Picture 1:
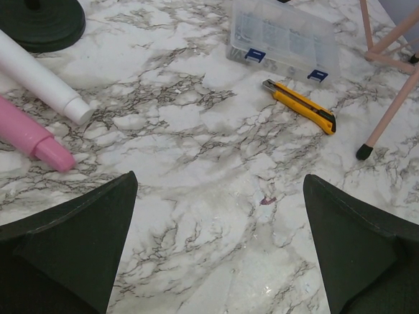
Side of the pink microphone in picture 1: left.
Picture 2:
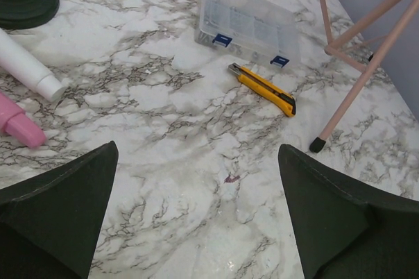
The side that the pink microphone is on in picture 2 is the left.
